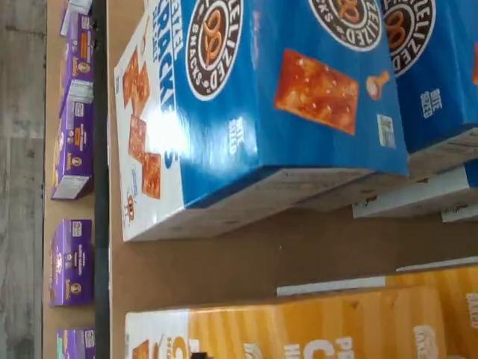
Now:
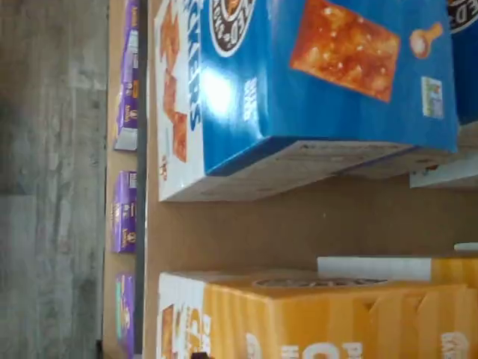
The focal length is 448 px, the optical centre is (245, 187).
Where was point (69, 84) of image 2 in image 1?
[3, 134]
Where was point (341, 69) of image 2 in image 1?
[315, 108]
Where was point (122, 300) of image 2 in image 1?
[65, 357]
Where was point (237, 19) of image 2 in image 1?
[217, 69]
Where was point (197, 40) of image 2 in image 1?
[171, 86]
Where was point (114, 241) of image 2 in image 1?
[55, 294]
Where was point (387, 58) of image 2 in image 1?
[349, 99]
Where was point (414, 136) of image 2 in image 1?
[376, 162]
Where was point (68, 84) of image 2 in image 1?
[2, 134]
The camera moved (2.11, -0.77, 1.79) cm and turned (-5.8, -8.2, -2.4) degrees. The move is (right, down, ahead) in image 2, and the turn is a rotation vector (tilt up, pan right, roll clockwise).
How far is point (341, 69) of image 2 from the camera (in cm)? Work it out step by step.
Same point in image 1: (315, 108)
Lens distortion: small
Corrected for the turn = (315, 108) rotated by (5.8, 8.2, 2.4) degrees = (390, 61)
Parallax in x = 390 - 341 = 49 px
Pixels from centre = 390 - 245 = 145 px
Depth = (focal length · move right - pixels from centre · move ahead) / parallax = (448 · 2.11 - 145 · 1.79) / 49 = (945.28 - 259.55) / 49 = 685.73 / 49 = 14.0 cm
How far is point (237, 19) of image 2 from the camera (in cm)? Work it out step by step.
Same point in image 1: (217, 69)
Lens distortion: small
Corrected for the turn = (217, 69) rotated by (5.8, 8.2, 2.4) degrees = (288, 19)
Parallax in x = 288 - 237 = 51 px
Pixels from centre = 288 - 245 = 43 px
Depth = (focal length · move right - pixels from centre · move ahead) / parallax = (448 · 2.11 - 43 · 1.79) / 51 = (945.28 - 76.97) / 51 = 868.31 / 51 = 17.0 cm
